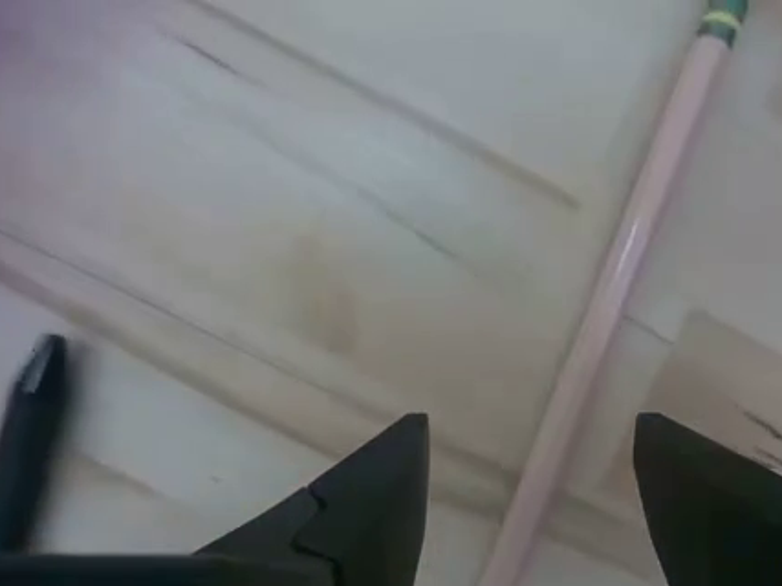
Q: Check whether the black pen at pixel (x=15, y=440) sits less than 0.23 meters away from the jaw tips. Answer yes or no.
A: Yes.
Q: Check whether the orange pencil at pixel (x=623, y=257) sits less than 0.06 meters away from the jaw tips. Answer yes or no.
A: Yes.
